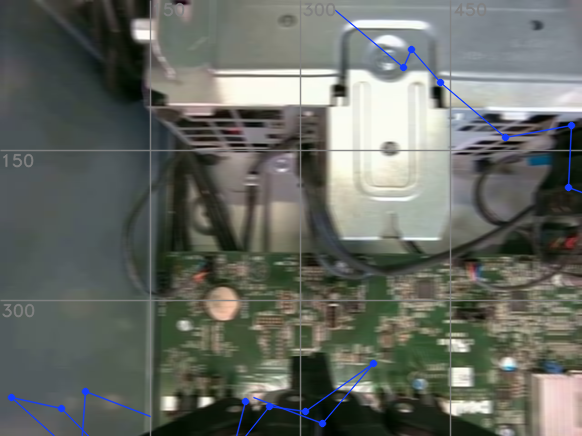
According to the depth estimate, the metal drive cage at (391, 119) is 14 cm from the camera.
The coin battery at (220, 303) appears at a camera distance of 21 cm.
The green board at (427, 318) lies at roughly 22 cm from the camera.
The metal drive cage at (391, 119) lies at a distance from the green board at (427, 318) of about 13 cm.
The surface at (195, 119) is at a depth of 16 cm.
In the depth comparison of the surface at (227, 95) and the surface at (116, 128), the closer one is the surface at (227, 95).
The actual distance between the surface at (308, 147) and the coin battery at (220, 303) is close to 11 cm.
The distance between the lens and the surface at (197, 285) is 22 cm.
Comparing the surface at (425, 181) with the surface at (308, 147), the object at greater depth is the surface at (308, 147).
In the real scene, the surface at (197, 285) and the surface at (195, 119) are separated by 10 cm, point to point.
